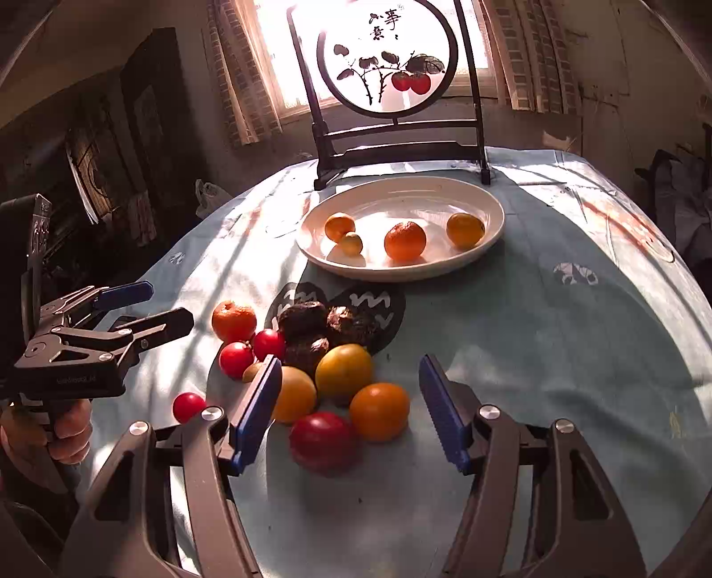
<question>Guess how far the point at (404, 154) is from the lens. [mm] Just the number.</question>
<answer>517</answer>
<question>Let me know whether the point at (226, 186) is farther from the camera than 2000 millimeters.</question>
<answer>No</answer>
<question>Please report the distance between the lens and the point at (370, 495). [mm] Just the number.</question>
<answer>127</answer>
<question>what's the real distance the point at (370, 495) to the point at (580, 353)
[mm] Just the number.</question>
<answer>178</answer>
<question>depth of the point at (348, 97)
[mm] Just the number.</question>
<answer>487</answer>
